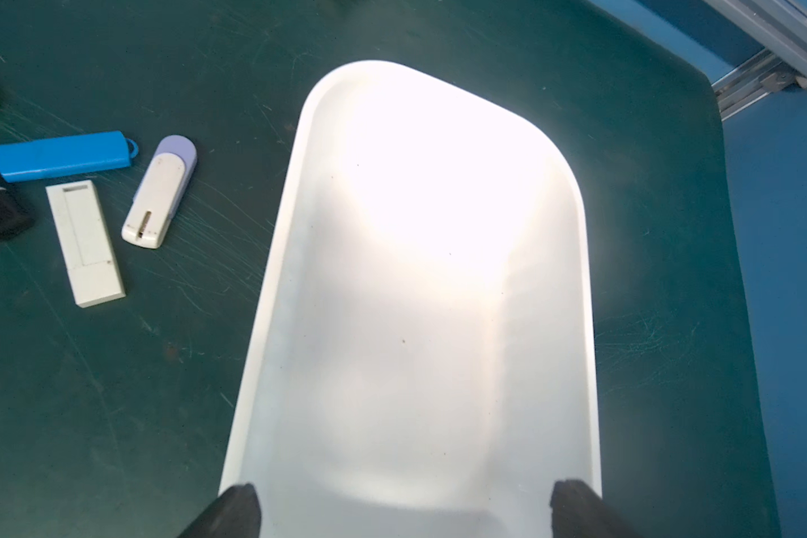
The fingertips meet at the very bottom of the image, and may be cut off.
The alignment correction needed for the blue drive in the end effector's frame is 0.166 metres left and 0.063 metres up.
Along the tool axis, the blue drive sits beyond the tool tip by 0.139 metres.
